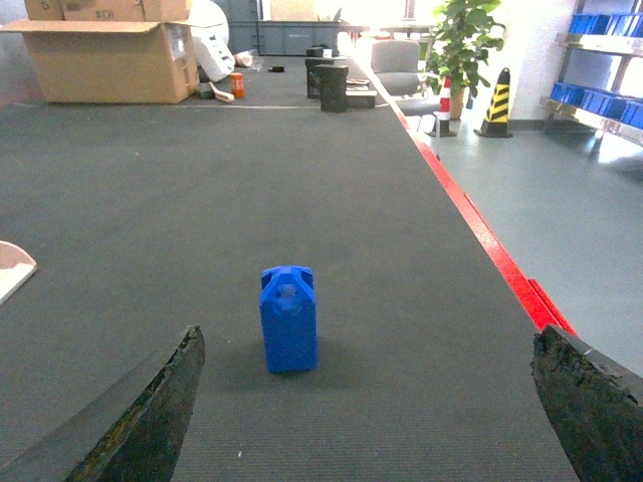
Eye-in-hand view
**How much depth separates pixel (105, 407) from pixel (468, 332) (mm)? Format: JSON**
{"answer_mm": 339}

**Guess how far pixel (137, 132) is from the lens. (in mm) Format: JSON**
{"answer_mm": 1076}

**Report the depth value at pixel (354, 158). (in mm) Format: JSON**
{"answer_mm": 905}

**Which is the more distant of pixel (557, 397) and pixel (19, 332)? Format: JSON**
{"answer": "pixel (19, 332)"}

